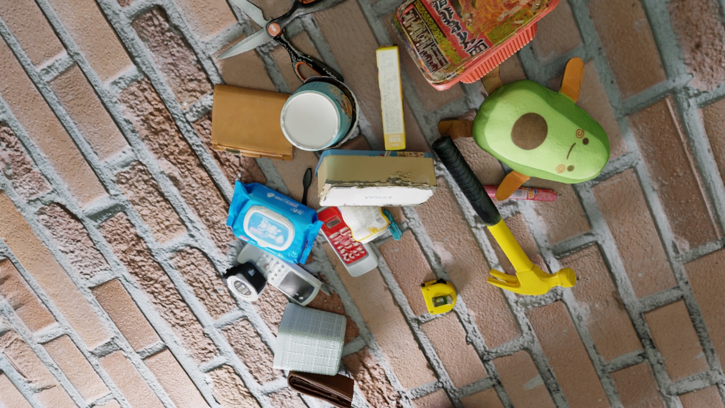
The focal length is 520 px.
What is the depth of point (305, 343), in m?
0.86
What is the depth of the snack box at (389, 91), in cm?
74.6
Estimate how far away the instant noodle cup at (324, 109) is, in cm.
72.6
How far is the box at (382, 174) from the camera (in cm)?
76.1
